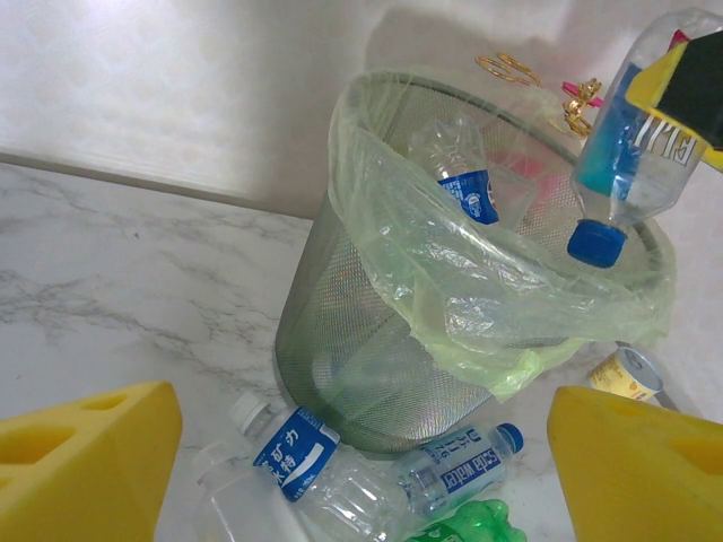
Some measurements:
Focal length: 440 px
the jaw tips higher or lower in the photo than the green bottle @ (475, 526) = higher
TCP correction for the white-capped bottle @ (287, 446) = left: 0.06 metres; down: 0.22 metres
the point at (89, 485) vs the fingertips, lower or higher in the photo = lower
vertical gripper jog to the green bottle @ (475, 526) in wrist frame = down: 0.29 metres
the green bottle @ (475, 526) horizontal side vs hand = right
